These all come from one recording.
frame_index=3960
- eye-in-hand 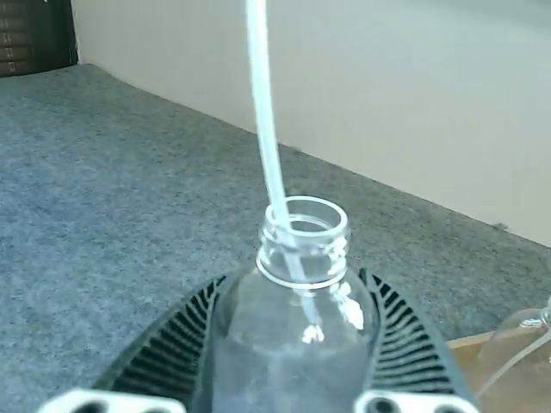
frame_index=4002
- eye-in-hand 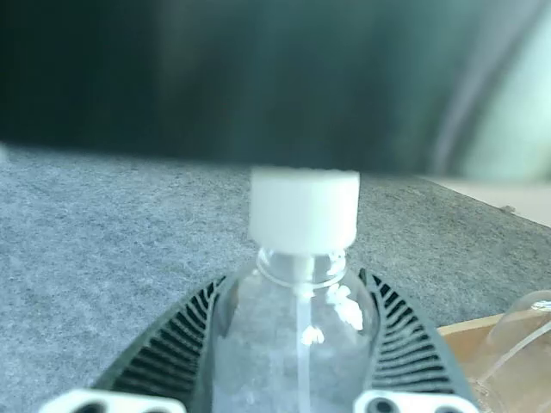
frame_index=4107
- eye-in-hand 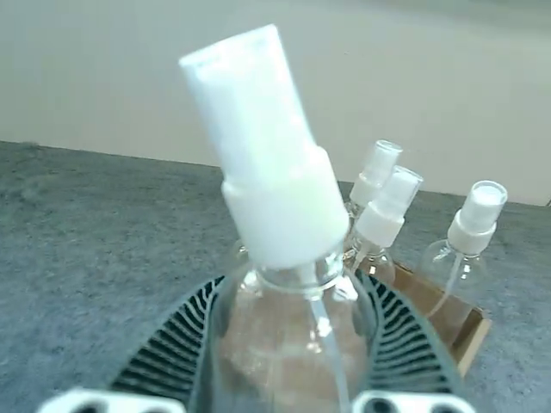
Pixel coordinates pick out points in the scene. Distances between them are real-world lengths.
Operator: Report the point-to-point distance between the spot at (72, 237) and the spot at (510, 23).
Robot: about 472 mm
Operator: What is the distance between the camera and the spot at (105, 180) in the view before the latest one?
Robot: about 382 mm
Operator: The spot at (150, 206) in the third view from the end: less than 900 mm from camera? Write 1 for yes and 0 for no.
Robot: 1
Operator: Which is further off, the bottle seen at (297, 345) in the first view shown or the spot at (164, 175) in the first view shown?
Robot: the spot at (164, 175) in the first view shown
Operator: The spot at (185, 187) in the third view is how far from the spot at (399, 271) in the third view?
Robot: about 251 mm
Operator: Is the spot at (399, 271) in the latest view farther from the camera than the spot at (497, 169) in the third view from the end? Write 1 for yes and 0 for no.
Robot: 0
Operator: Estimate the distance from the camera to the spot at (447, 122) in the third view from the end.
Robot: about 430 mm
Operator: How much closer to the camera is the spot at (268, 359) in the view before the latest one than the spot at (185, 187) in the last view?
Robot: 343 mm
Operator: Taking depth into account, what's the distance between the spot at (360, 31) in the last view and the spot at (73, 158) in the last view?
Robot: about 352 mm
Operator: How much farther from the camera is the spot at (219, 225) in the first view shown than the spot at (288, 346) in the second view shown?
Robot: 289 mm
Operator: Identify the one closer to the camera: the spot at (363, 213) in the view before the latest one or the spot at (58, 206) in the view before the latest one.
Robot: the spot at (58, 206) in the view before the latest one
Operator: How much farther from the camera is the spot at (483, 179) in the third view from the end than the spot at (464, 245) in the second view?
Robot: 60 mm
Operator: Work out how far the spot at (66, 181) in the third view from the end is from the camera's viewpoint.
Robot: about 403 mm
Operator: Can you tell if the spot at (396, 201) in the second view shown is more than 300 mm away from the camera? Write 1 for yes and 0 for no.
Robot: 1
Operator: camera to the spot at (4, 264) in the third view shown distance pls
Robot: about 308 mm
